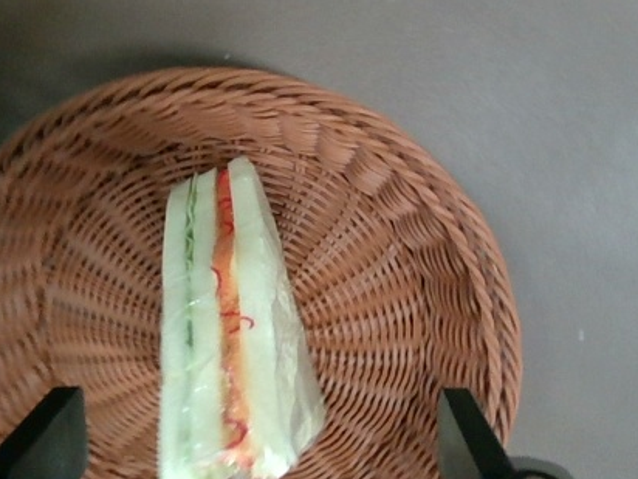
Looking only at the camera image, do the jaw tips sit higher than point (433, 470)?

Yes.

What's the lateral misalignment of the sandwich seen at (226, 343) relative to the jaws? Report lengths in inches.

Left by 0.9 in.

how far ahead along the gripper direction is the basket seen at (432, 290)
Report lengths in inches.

6.0 in.

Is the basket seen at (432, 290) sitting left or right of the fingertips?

Right.

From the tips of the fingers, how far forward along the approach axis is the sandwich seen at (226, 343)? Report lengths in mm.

78 mm.

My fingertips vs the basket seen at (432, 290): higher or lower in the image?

Lower.

